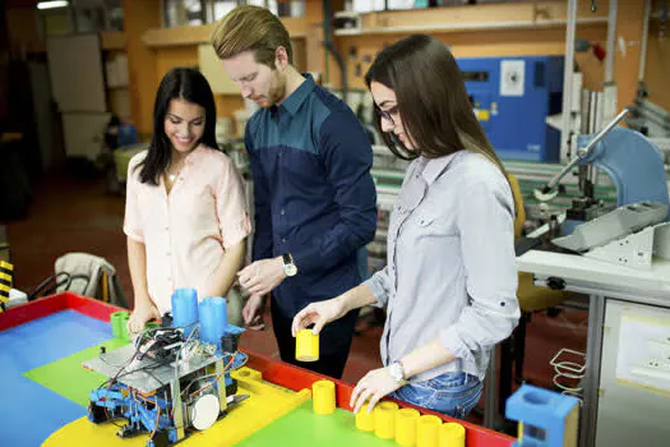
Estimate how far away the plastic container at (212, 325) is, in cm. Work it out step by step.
Edge pixels: (217, 296), (218, 348)
Physical size ~ 11.3 cm
Apparent size = sqrt((218 - 217)**2 + (348 - 296)**2) = 52 px
Focal length ~ 620 px
Depth = focal length * physical size / apparent size = 620 * 11.3 / 52 = 134.7 cm
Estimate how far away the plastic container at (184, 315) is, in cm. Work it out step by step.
Edge pixels: (187, 287), (186, 337)
Physical size ~ 11.0 cm
Apparent size = sqrt((187 - 186)**2 + (337 - 287)**2) = 50 px
Depth = focal length * physical size / apparent size = 620 * 11.0 / 50 = 136.4 cm
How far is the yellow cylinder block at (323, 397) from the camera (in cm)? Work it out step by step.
Edge pixels: (324, 379), (324, 414)
Physical size ~ 7.7 cm
Apparent size = 414 - 379 = 35 px
Depth = focal length * physical size / apparent size = 620 * 7.7 / 35 = 136.4 cm
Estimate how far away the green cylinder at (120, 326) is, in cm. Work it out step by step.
Edge pixels: (121, 310), (121, 338)
Physical size ~ 8.5 cm
Apparent size = 338 - 310 = 28 px
Depth = focal length * physical size / apparent size = 620 * 8.5 / 28 = 188.2 cm
